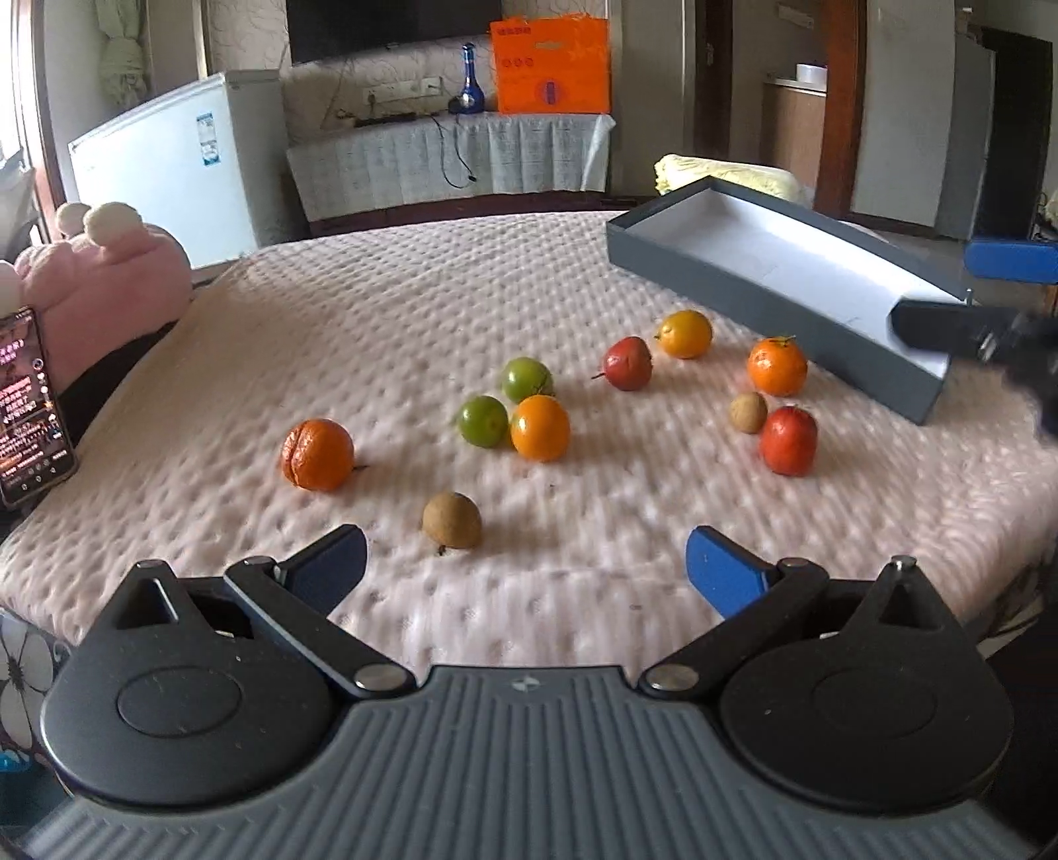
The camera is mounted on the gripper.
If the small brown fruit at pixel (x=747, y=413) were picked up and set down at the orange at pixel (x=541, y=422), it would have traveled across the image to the left.
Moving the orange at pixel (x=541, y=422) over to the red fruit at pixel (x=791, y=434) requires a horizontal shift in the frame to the right.
